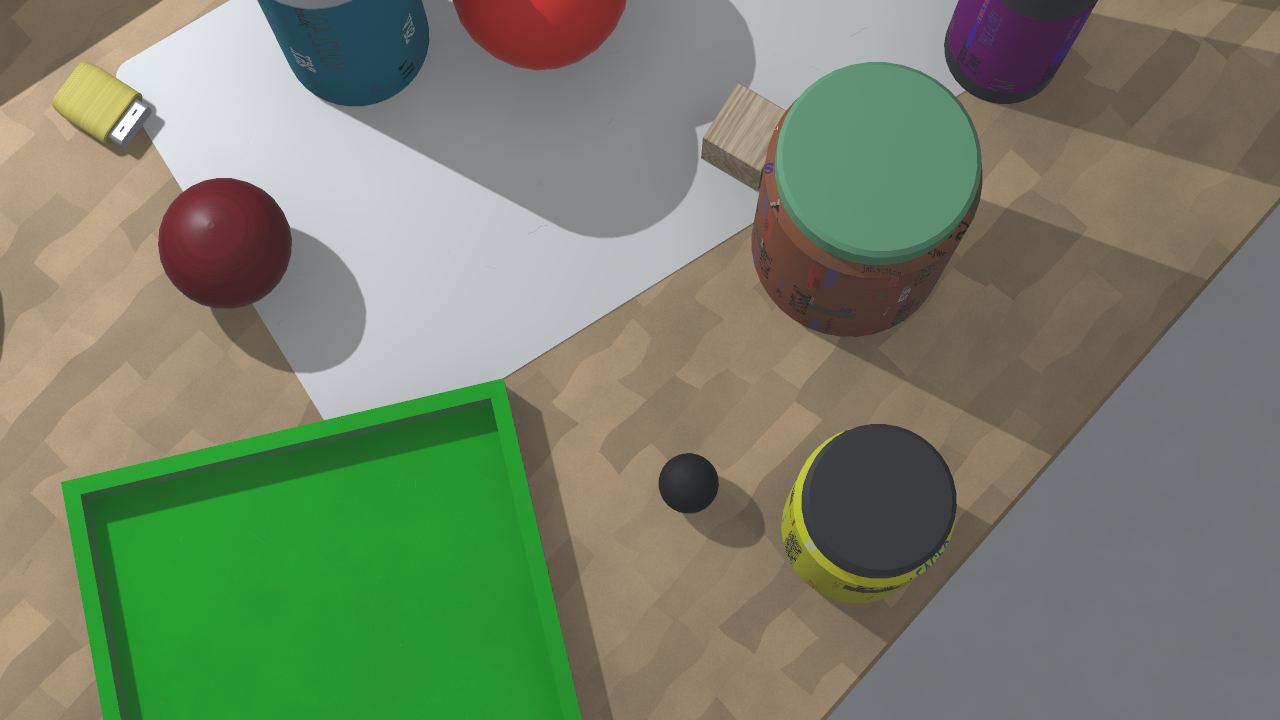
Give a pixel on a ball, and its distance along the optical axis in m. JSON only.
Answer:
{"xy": [224, 243], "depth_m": 0.813}

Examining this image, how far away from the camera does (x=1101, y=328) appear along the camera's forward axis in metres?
0.861

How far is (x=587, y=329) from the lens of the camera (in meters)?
0.862

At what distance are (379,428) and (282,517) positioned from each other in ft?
0.186

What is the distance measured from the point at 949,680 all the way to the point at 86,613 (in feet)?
3.522

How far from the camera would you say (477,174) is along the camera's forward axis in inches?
34.53

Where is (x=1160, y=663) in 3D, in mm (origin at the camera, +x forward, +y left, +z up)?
(1748, -468, -273)

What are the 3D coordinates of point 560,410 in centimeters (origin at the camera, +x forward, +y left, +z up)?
(85.4, 3.5, -2.2)

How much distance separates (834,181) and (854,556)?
0.472 ft

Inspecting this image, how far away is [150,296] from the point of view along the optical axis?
2.841 feet

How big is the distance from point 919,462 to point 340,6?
11.44 inches

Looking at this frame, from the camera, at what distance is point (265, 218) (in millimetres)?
824

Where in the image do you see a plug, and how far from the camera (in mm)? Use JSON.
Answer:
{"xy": [101, 105], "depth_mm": 871}

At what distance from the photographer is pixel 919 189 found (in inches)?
29.22

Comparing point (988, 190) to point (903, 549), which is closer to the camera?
point (903, 549)

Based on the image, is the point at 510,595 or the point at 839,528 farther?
the point at 510,595

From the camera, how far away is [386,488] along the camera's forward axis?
0.844 m

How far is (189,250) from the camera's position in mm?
815
